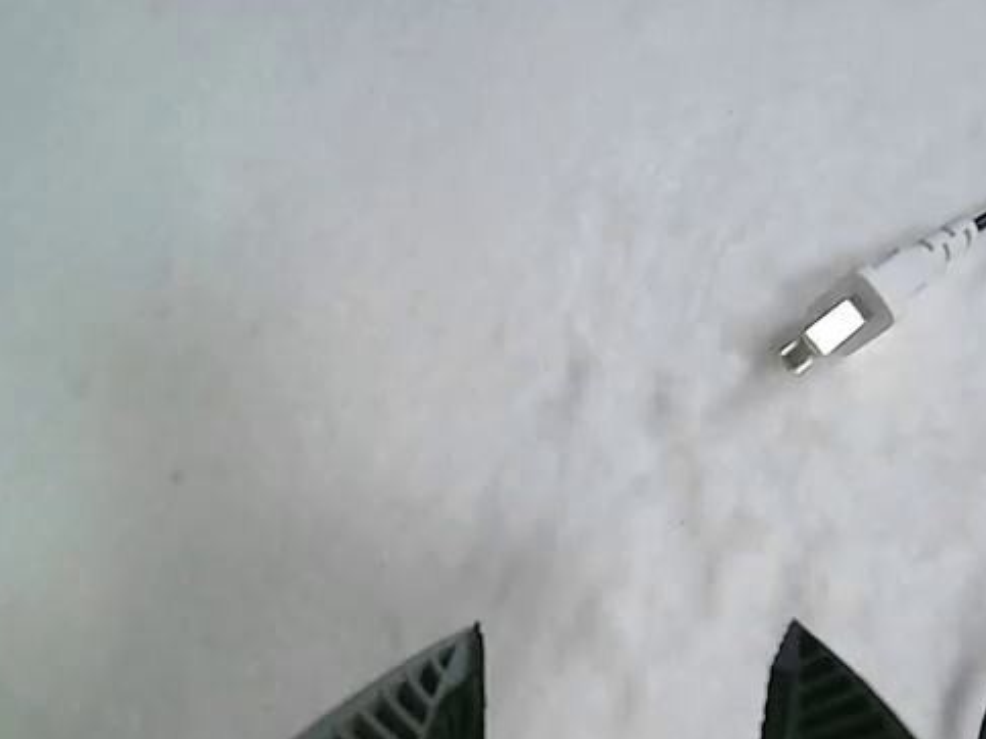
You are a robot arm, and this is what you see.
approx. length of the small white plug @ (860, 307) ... 0.046 meters.
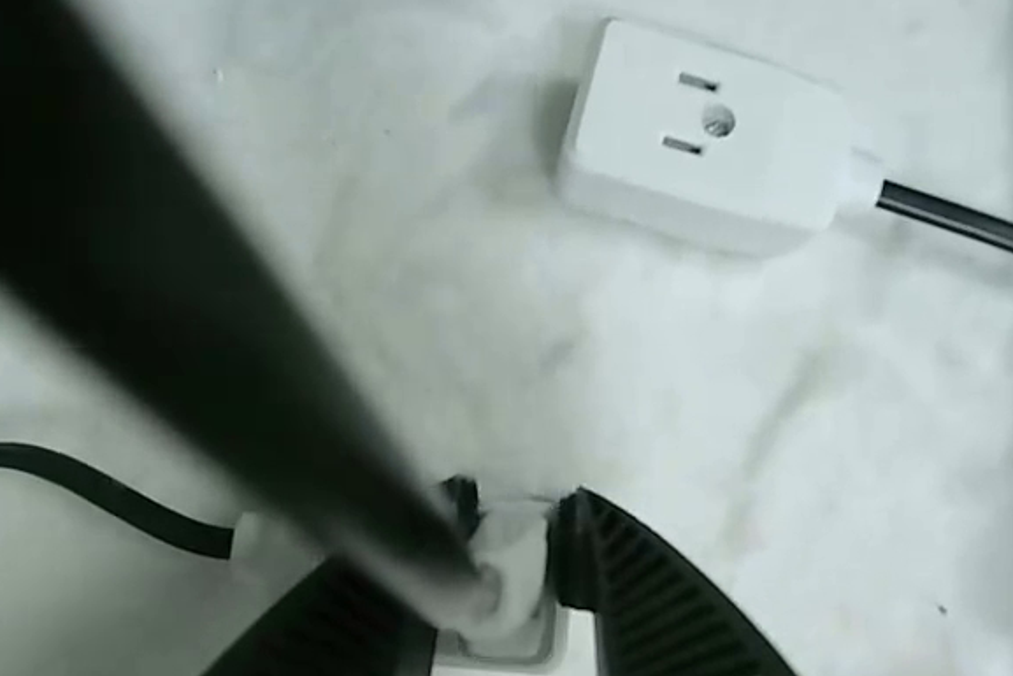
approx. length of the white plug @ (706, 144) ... 0.060 meters.
